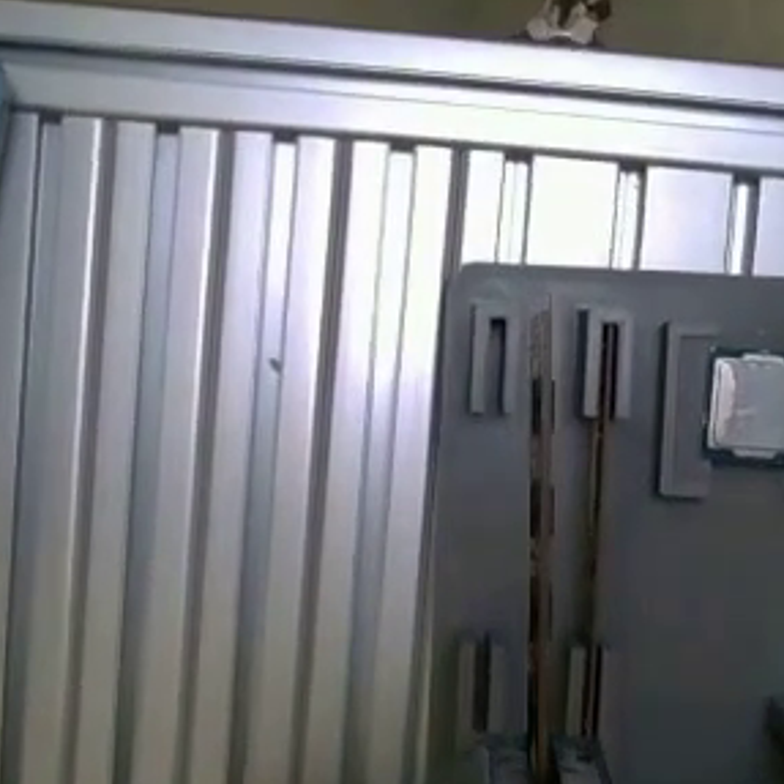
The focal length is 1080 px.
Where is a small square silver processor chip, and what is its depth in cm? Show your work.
Pixel: (763, 394)
Opposite edges: (756, 461), (764, 352)
Apparent span = sqrt((764 - 756)**2 + (461 - 352)**2) = 109 px
Real span ~ 3.6 cm
Depth = focal length * real span / apparent span = 1080 * 3.6 / 109 = 35.7 cm
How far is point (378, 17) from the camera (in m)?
1.012
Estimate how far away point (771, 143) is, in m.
0.367
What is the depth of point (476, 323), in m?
0.349
